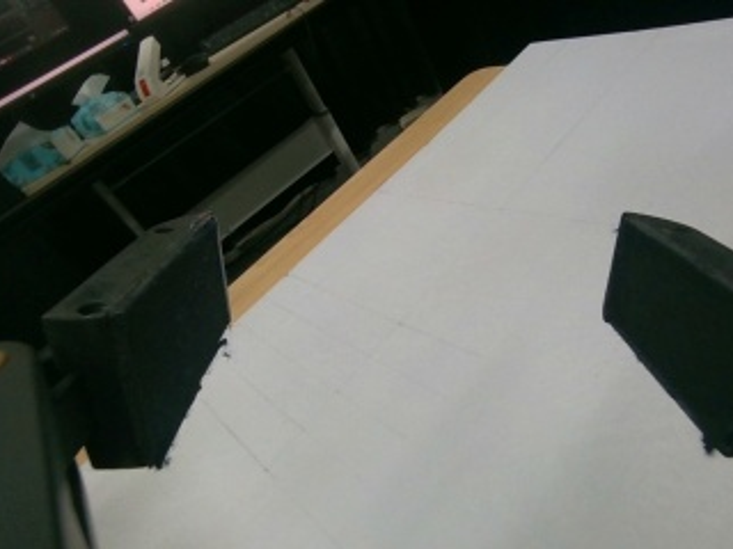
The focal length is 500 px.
I need to know which is nearer the camera, the spot at (282, 108) or the spot at (138, 374).
Answer: The spot at (138, 374).
Give me the direct distance from the spot at (154, 337) to the spot at (619, 145). [mm]
Answer: 378 mm.
Could you work out the distance between the spot at (255, 129) and the spot at (282, 108)? [mm]
Answer: 136 mm.
Now determine: the spot at (473, 387) or the spot at (255, 129), which is farther from the camera?
Answer: The spot at (255, 129).
